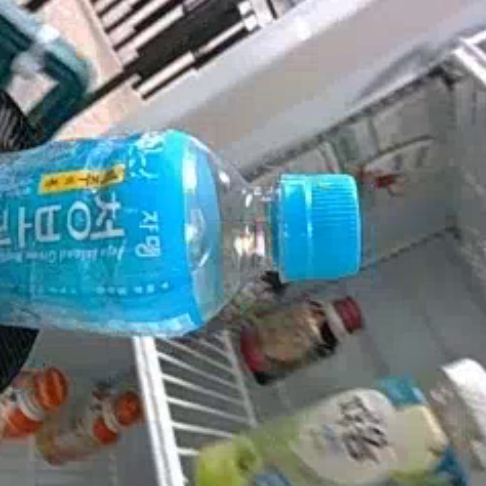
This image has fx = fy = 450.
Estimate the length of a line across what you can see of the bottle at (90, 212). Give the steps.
Physical size ~ 5.7 cm
Endpoints: (90, 140), (90, 329)
Apparent size = 329 - 140 = 189 px
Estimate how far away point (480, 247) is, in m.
0.484
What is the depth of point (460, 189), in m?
0.453
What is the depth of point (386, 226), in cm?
51.5
